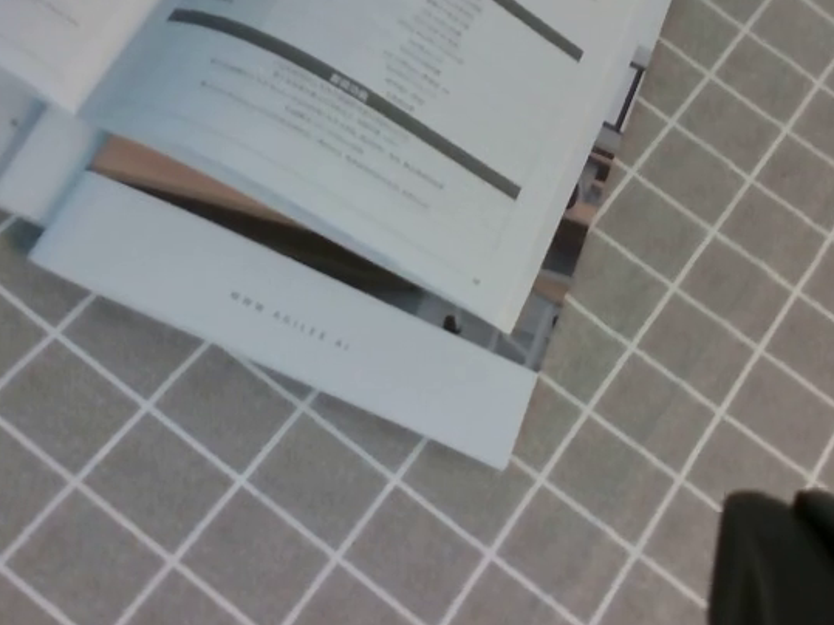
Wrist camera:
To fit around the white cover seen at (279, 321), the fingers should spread 4.5 cm.
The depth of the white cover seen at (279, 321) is 39.1 cm.
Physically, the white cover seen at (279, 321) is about 21.1 cm in length.
